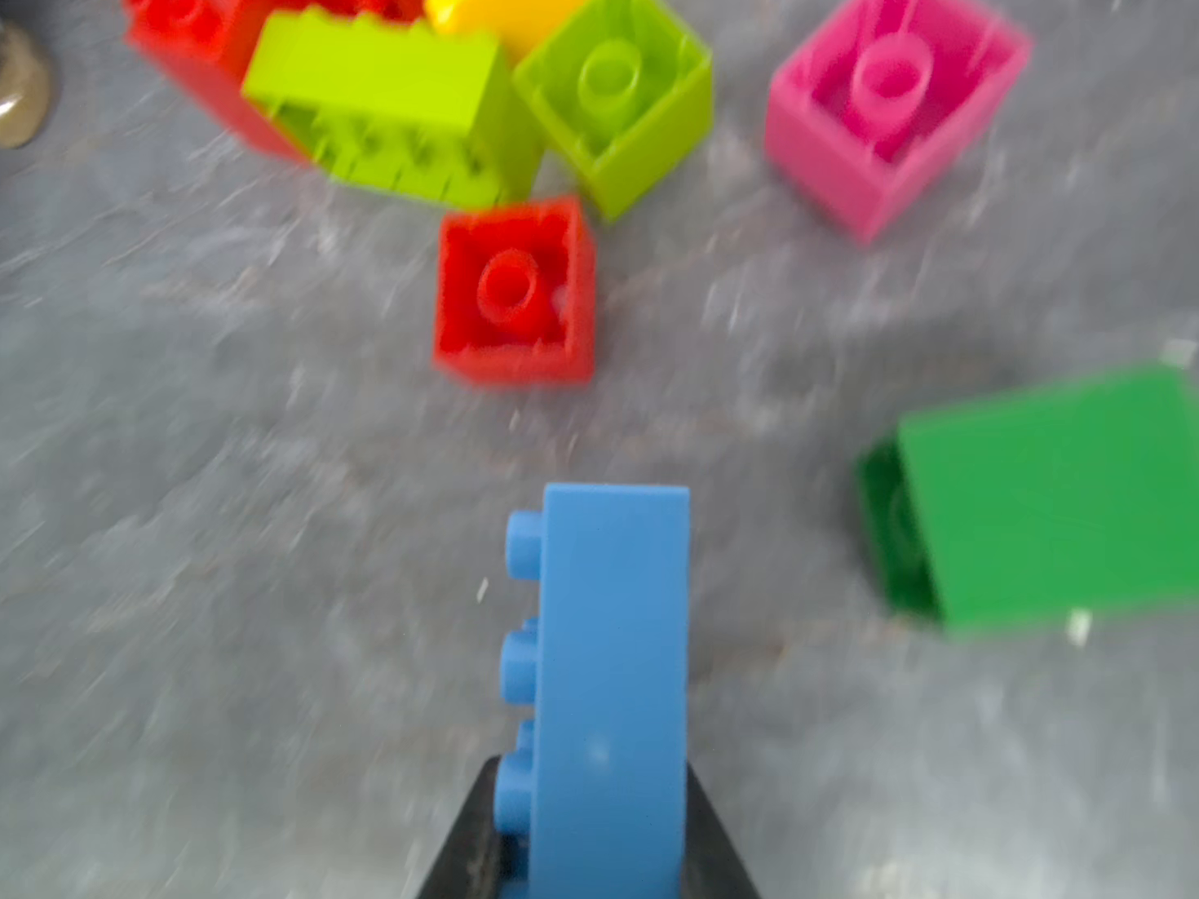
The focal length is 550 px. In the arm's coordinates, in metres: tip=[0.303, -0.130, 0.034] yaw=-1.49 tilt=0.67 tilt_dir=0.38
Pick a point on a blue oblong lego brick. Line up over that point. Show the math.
Blue oblong lego brick: at (608, 670)
Going straight down, the gripper lands at: (610, 743)
Gap right in the image: about 0.011 m
Gap up in the image: about 0.024 m
Image right, in the arm's axes = (cos(yaw), sin(yaw)) = (cos(-1.49), sin(-1.49)) = (0.081, -0.997)
Image up, in the arm's axes = (-sin(yaw), cos(yaw)) = (0.997, 0.081)
Move = gap right * image right + gap up * image up = 0.011 * (0.081, -0.997) + 0.024 * (0.997, 0.081) = (0.025, -0.009) m
Goal = tip + move = (0.303, -0.130) + (0.025, -0.009) = (0.328, -0.139) m
Length of the move = sqrt(0.025^2 + (-0.009)^2) = 0.027 m
Lined up already (within 0.02 m)? 0.027 >= 0.02, so no
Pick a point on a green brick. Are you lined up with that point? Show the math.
Green brick: at (1063, 501)
Going straight down, the gripper lands at: (610, 743)
Gap right in the image: about 0.077 m
Gap up in the image: about 0.046 m
Image right, in the arm's axes = (cos(yaw), sin(yaw)) = (cos(-1.49), sin(-1.49)) = (0.081, -0.997)
Image up, in the arm's axes = (-sin(yaw), cos(yaw)) = (0.997, 0.081)
Move = gap right * image right + gap up * image up = 0.077 * (0.081, -0.997) + 0.046 * (0.997, 0.081) = (0.052, -0.073) m
Goal = tip + move = (0.303, -0.130) + (0.052, -0.073) = (0.355, -0.203) m
Length of the move = sqrt(0.052^2 + (-0.073)^2) = 0.090 m
Lined up (within 0.02 m)? 0.090 >= 0.02, so no
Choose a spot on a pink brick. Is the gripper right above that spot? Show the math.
Pink brick: at (893, 103)
Going straight down, the gripper lands at: (610, 743)
Gap right in the image: about 0.063 m
Gap up in the image: about 0.122 m
Image right, in the arm's axes = (cos(yaw), sin(yaw)) = (cos(-1.49), sin(-1.49)) = (0.081, -0.997)
Image up, in the arm's axes = (-sin(yaw), cos(yaw)) = (0.997, 0.081)
Move = gap right * image right + gap up * image up = 0.063 * (0.081, -0.997) + 0.122 * (0.997, 0.081) = (0.127, -0.053) m
Goal = tip + move = (0.303, -0.130) + (0.127, -0.053) = (0.430, -0.183) m
Length of the move = sqrt(0.127^2 + (-0.053)^2) = 0.138 m
Lined up (within 0.02 m)? 0.138 >= 0.02, so no
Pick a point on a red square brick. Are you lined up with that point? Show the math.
Red square brick: at (515, 290)
Going straight down, the gripper lands at: (610, 743)
Gap right in the image: about -0.015 m
Gap up in the image: about 0.095 m
Image right, in the arm's axes = (cos(yaw), sin(yaw)) = (cos(-1.49), sin(-1.49)) = (0.081, -0.997)
Image up, in the arm's axes = (-sin(yaw), cos(yaw)) = (0.997, 0.081)
Move = gap right * image right + gap up * image up = -0.015 * (0.081, -0.997) + 0.095 * (0.997, 0.081) = (0.094, 0.023) m
Goal = tip + move = (0.303, -0.130) + (0.094, 0.023) = (0.397, -0.107) m
Length of the move = sqrt(0.094^2 + 0.023^2) = 0.097 m
Lined up (within 0.02 m)? 0.097 >= 0.02, so no
